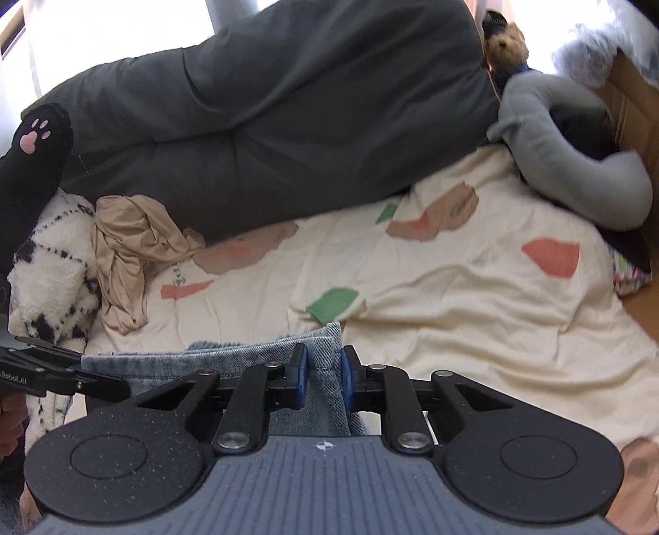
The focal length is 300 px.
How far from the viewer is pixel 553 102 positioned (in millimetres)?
304

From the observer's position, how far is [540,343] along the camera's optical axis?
259 mm

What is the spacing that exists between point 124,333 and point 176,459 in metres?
0.474

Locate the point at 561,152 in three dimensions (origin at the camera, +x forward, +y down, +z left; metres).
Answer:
(0.277, -0.157, -0.301)

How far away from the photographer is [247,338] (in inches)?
14.67

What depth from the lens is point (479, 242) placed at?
1.130ft

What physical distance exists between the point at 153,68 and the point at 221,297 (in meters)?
0.475

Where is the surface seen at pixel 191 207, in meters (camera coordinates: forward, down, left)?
(0.539, -0.131, 0.262)

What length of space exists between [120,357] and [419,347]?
0.911 feet

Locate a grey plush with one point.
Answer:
[577,165]

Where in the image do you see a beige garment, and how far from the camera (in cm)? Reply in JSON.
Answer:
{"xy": [132, 255], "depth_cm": 48.7}

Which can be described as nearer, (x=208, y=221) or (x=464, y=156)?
(x=464, y=156)

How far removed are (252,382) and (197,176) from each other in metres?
0.522

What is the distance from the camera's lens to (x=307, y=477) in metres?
0.046

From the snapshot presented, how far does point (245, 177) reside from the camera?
0.507 m

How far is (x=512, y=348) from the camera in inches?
10.55

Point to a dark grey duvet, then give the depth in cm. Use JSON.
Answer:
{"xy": [268, 124], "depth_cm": 46.1}

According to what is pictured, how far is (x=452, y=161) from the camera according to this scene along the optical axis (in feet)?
1.426

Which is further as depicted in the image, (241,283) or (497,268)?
(241,283)

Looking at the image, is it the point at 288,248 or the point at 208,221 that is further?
the point at 208,221
